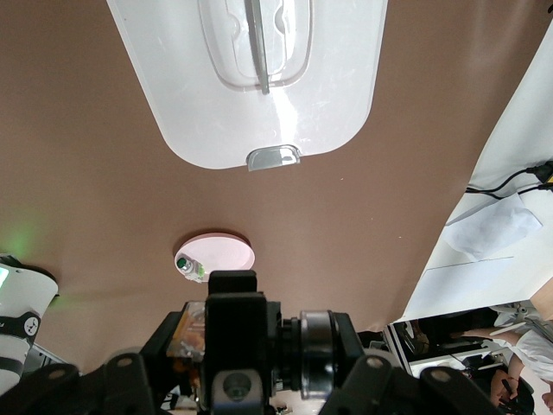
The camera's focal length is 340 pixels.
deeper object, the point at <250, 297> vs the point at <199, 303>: The point at <199, 303>.
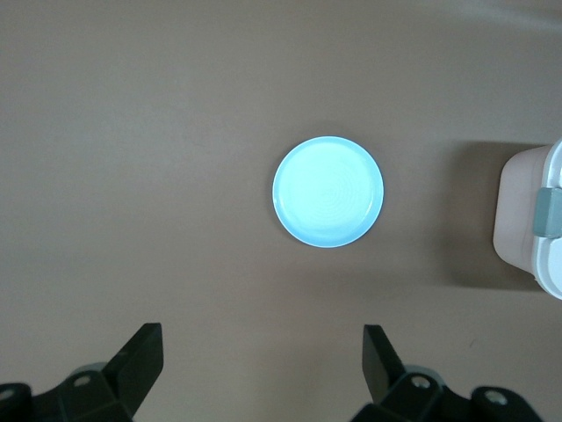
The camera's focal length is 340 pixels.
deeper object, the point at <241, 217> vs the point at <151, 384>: The point at <241, 217>.
